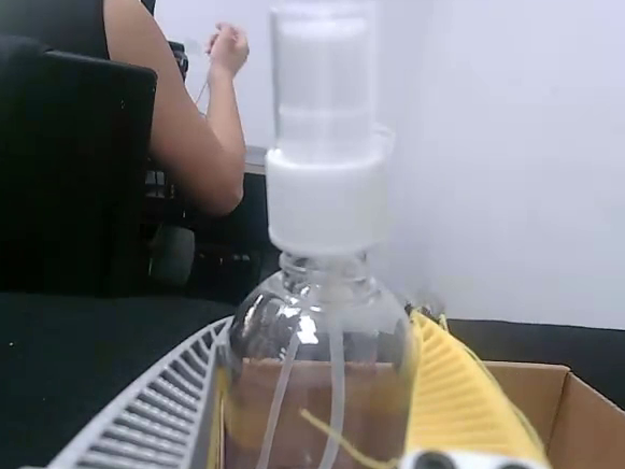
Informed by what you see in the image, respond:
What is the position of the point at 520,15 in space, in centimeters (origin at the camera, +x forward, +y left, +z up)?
(108.9, -45.8, 48.3)

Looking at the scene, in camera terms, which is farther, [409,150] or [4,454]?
[409,150]

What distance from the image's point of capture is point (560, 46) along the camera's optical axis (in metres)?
0.963

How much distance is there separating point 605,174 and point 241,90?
1.518 meters

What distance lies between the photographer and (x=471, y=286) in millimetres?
1137

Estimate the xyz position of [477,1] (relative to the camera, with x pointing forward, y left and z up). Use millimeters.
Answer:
(1257, -420, 594)

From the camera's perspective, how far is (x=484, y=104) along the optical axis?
117.6cm

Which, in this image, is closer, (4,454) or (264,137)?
(4,454)

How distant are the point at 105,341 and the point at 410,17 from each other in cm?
159.6

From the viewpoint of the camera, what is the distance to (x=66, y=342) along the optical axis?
296 millimetres

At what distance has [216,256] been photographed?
187.6cm

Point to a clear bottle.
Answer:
[318,359]

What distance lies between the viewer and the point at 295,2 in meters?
1.942

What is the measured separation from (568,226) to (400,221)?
0.643 meters

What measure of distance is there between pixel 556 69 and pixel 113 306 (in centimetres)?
95.0

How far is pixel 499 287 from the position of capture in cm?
104.6

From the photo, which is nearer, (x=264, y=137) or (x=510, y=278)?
(x=510, y=278)

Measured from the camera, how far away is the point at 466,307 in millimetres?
1146
